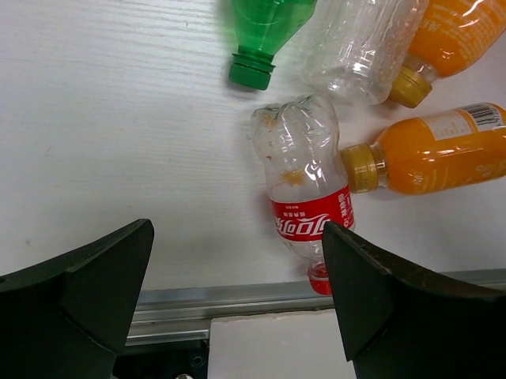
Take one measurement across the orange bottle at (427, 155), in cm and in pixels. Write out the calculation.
Real span ≈ 5.7 cm
Endpoints: (420, 118), (435, 190)
Span in the image = √((435 - 420)² + (190 - 118)²) = 74 px
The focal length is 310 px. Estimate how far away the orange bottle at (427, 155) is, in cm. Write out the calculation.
Depth = focal length × real span / span in the image = 310 × 5.7 / 74 = 23.9 cm
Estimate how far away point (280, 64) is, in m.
0.24
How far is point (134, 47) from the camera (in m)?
0.21
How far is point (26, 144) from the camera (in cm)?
21.5
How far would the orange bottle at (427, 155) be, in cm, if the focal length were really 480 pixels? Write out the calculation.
Depth = focal length × real span / span in the image = 480 × 5.7 / 74 = 37.0 cm
